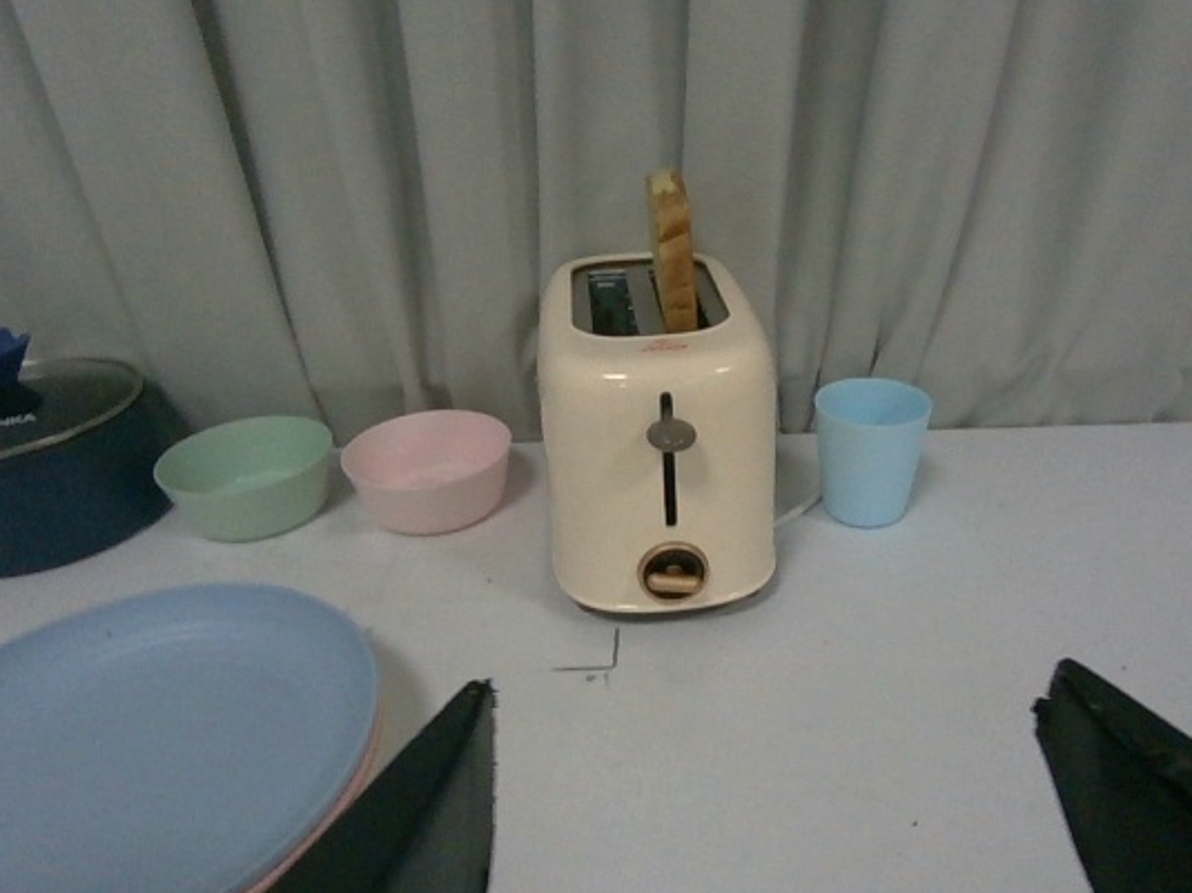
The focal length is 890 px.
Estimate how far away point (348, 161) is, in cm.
57.3
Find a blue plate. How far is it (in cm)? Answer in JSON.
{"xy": [150, 747], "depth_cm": 43.8}
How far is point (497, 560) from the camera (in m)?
0.588
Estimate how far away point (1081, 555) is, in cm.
57.7
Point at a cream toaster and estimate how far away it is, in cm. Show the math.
Location: (660, 422)
Opposite edges: (545, 441), (774, 423)
Span in the image = √((774 − 545)² + (441 − 423)²) = 230 px
Physical span ≈ 12.4 cm
Depth = focal length × physical span / span in the image = 890 × 12.4 / 230 = 48.0 cm
